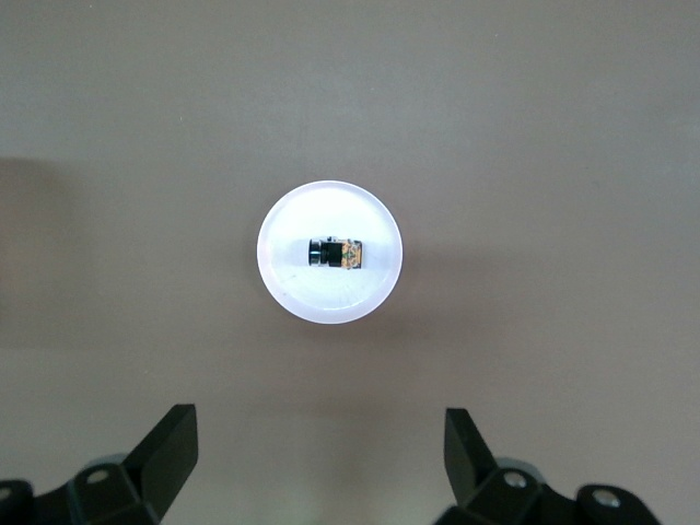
(1) Please give distance of point (218, 158) from the point at (336, 254).
Solution: 195 mm
(2) Is the point at (336, 254) further back in the scene than point (161, 453)? Answer yes or no.
Solution: Yes
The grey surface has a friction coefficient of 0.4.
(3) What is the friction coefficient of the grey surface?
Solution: The grey surface's friction coefficient is 0.4.
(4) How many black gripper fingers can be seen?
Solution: There are two black gripper fingers.
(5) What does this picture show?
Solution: A small black object with a patterned, tan-coloured end lies on a round whitish dish on a plain grey surface, with two black gripper fingers at the bottom edge.
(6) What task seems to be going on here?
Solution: Picking up or placing a small object
